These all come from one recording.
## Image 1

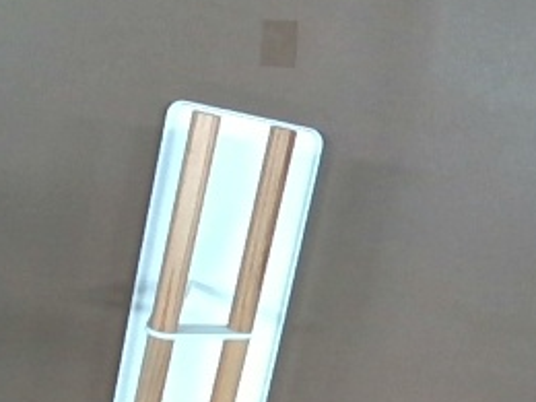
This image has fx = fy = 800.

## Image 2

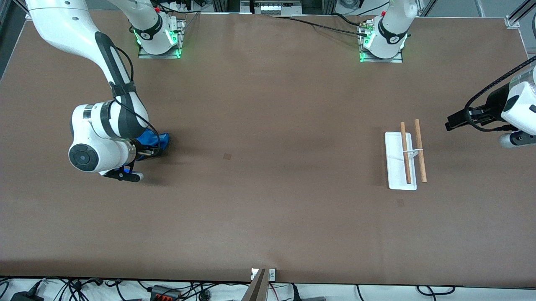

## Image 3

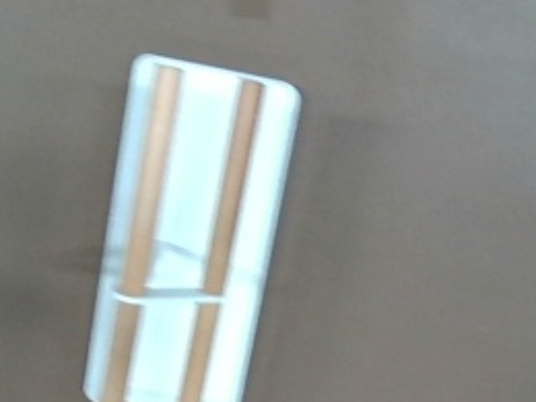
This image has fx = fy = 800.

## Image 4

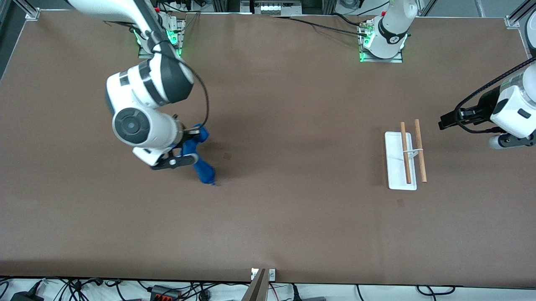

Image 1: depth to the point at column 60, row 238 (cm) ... 55.4
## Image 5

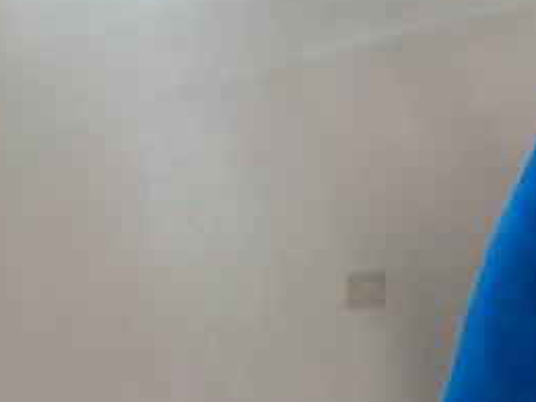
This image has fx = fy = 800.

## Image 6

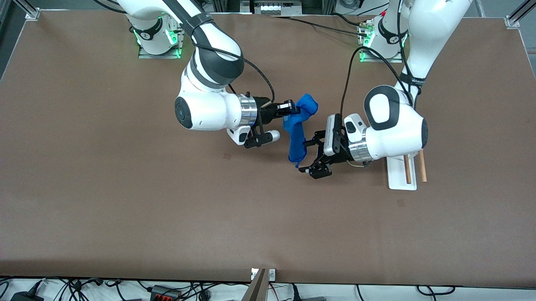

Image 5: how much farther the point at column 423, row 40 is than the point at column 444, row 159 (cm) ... 12.9
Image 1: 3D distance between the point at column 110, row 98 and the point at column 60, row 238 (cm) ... 10.2
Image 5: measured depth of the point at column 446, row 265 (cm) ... 51.2
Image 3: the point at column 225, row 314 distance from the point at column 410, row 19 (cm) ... 23.0
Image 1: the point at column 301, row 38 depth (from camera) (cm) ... 54.3
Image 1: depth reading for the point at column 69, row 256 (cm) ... 55.5
